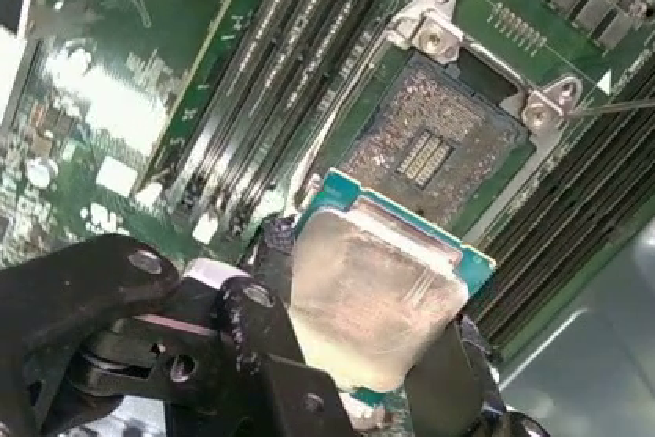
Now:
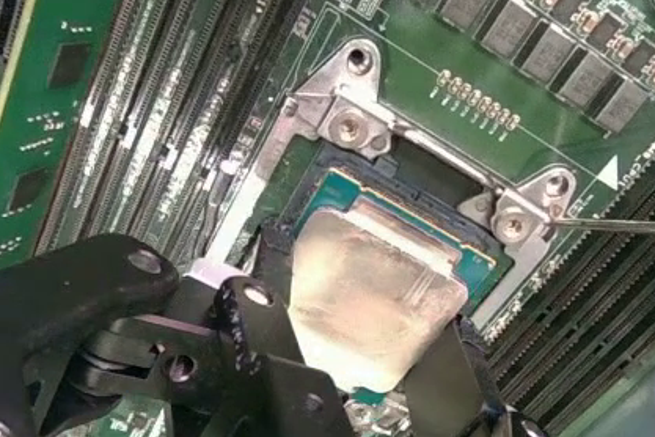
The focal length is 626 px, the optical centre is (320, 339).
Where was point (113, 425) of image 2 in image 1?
hidden
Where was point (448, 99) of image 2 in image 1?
[499, 24]
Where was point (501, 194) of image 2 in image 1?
[531, 93]
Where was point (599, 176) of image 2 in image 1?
[598, 84]
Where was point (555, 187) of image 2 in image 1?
[567, 92]
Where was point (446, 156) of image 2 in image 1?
[495, 64]
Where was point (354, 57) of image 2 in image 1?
out of view
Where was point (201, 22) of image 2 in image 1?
out of view
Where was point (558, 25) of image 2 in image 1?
out of view
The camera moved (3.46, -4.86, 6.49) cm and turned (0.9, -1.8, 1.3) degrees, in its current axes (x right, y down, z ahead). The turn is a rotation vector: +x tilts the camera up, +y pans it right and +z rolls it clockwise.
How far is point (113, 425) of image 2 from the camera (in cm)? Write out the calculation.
In image 1: hidden, so can't triangulate
Depth ≈ 20.0 cm
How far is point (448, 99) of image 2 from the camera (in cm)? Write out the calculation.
In image 1: (499, 24)
Lens distortion: small
Corrected for the turn = (499, 24) rotated by (-0.9, 1.8, -1.3) degrees = (512, 29)
Disparity in y = 29 - 99 = -70 px
Pixels from centre = 29 - 339 = -310 px
Depth = (focal length × move down - pixels from centre × move ahead) / disparity = (626 × (-4.86) - (-310) × 6.49) / (-70) = (-3042.36 - (-2011.9)) / (-70) = -1030.46 / (-70) = 14.7 cm
